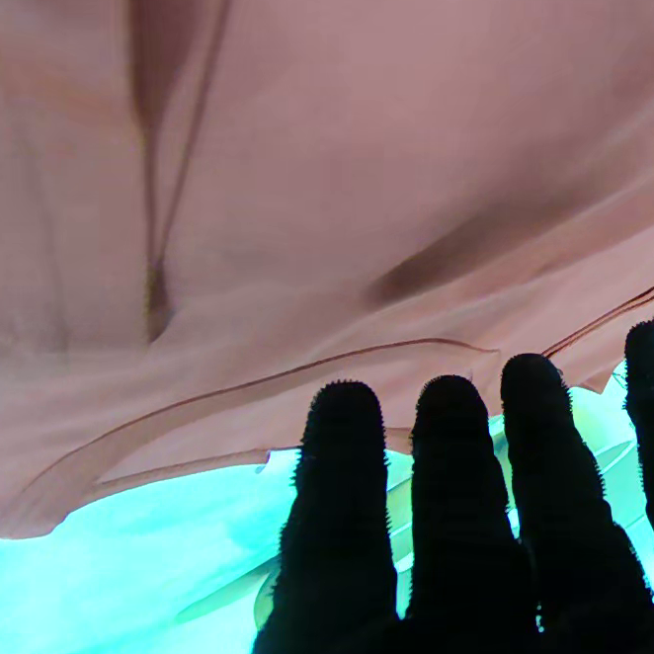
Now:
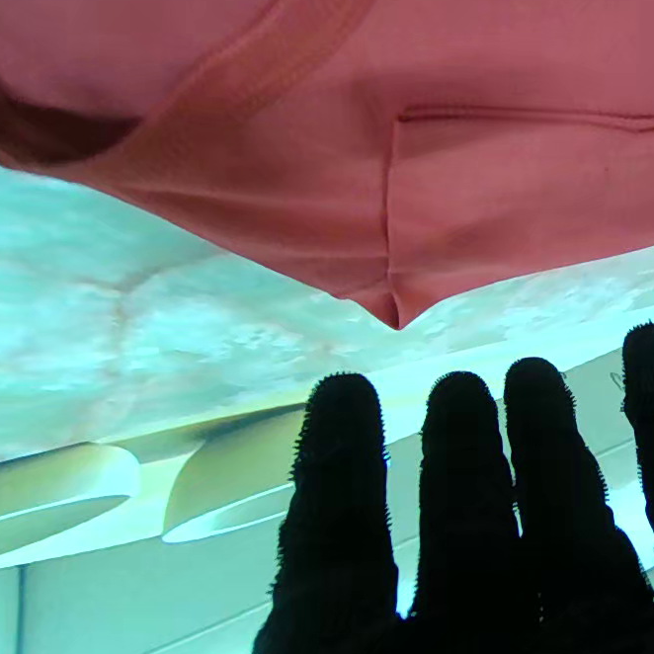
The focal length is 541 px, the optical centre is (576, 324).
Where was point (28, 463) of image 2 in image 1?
hidden
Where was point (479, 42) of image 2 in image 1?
out of view
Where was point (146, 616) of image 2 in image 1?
hidden
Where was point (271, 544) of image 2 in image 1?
hidden
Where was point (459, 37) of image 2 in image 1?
out of view
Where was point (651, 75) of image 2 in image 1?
out of view
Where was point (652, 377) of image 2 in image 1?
on the gripper
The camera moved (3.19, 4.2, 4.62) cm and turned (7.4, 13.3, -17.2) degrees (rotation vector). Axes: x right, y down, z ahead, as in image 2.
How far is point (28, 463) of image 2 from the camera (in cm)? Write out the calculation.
Same point in image 1: hidden, so can't triangulate
Estimated depth ≈ 31.7 cm
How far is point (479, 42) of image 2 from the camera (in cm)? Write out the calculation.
Same point in image 1: out of view, so can't triangulate
Estimated depth ≈ 13.9 cm
